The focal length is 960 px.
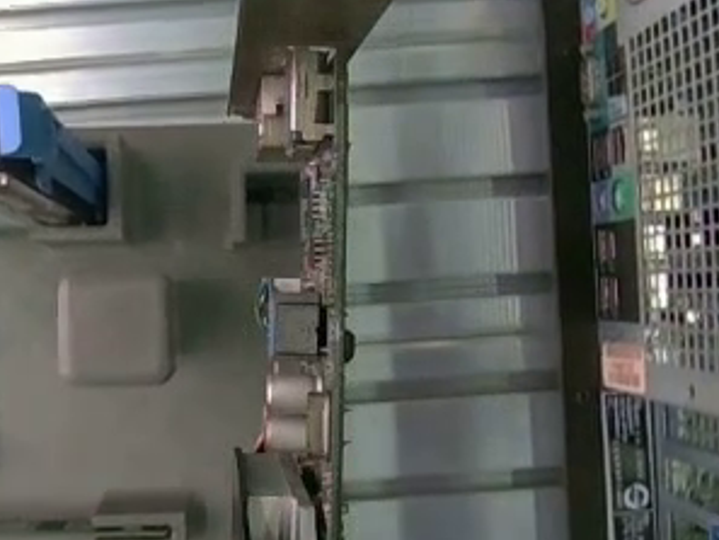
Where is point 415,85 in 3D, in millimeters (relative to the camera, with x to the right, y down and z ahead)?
(21, -74, 396)

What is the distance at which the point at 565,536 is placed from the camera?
0.397 m

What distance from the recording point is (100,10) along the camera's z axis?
381mm

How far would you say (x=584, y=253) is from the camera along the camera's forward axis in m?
0.383

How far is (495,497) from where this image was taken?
0.395 meters

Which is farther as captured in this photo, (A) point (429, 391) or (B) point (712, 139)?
(A) point (429, 391)

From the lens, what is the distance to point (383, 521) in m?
0.390

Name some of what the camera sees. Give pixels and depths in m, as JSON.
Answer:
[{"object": "gpu", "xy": [294, 342], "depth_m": 0.147}, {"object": "tray", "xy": [170, 219], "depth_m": 0.376}]

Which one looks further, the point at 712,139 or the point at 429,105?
the point at 429,105

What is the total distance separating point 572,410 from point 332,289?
26.0cm

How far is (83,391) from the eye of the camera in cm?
36.8

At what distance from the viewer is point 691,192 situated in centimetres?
30.7

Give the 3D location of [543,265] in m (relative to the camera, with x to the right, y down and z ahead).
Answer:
(0.073, -0.001, 0.399)

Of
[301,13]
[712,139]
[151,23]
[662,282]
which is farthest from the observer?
[151,23]

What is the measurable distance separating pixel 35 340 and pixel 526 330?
0.198m

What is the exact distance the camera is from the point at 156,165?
376 mm

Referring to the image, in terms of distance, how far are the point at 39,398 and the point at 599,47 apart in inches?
9.92

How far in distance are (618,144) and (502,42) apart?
0.071m
